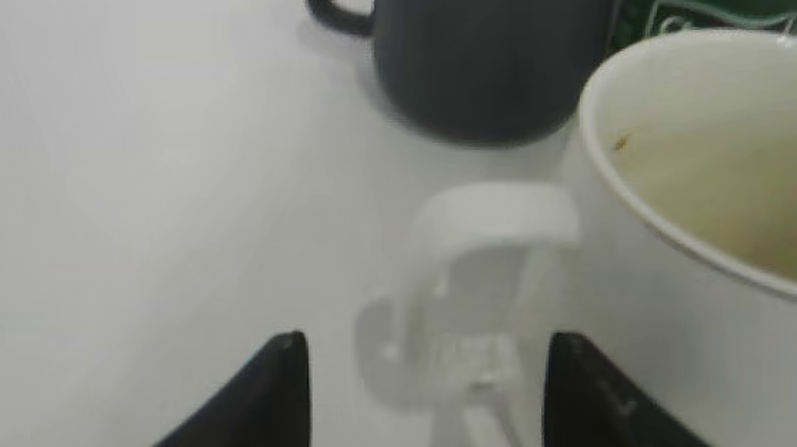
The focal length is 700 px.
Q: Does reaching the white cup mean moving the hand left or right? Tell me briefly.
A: Looks like right.
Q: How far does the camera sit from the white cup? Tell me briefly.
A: 108 mm, roughly.
